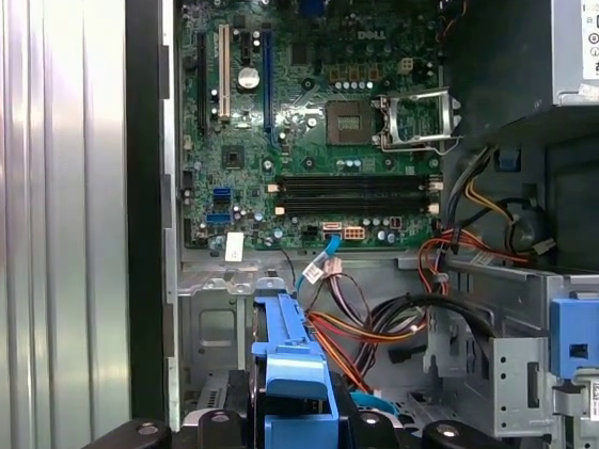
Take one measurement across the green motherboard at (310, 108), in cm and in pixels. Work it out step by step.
True size ≈ 21.9 cm
Opposite edges: (310, 18), (310, 247)
Size in the image = 247 − 18 = 229 px
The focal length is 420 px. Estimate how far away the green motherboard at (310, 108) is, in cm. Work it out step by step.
Distance from the camera = focal length × true size / size in the image = 420 × 21.9 / 229 = 40.2 cm
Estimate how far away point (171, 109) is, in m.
0.250
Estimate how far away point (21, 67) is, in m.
0.415
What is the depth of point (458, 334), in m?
0.359
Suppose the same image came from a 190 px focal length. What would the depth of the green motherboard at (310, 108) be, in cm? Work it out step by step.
Distance from the camera = focal length × true size / size in the image = 190 × 21.9 / 229 = 18.2 cm
